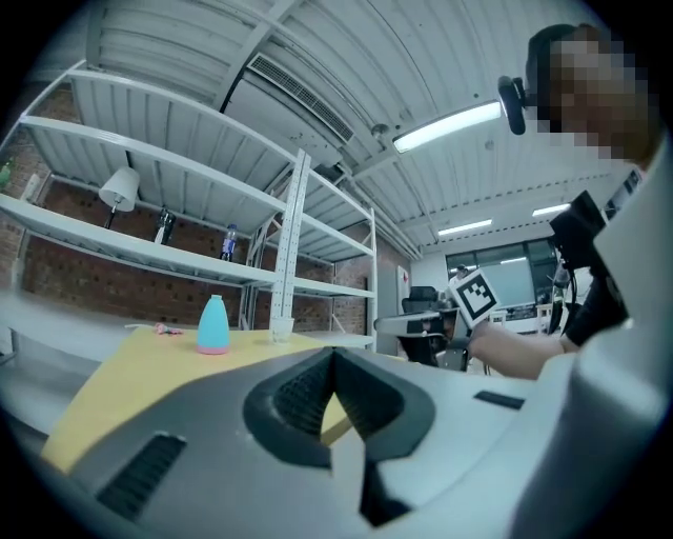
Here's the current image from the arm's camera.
- Please compute the straight-line distance between the spot at 317,148 and the container at 213,324.
- I'd say 1.92 metres.
- Q: distance between the spot at 347,198 and the spot at 426,148?
- That's roughly 1.50 metres.
- Can you measure the spot at 299,253 to the spot at 406,191?
- It comes to 2.25 metres.
- Looking at this photo, what's the depth of the container at 213,324?
- Roughly 0.31 metres.
- depth from camera for the spot at 208,263
- 0.54 metres.
- Please tell me the depth of the spot at 335,183 as seen from the camera.
- The camera is 1.99 metres from the spot at 335,183.
- Give an estimate of the distance between the spot at 208,263 and the spot at 335,183.
- approx 1.90 metres
